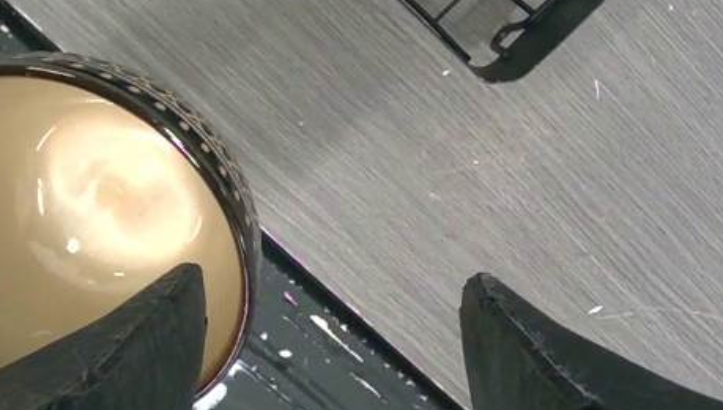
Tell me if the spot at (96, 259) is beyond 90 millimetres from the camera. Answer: Yes
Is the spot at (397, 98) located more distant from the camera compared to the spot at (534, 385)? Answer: Yes
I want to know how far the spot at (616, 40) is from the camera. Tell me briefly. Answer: 338 millimetres from the camera.
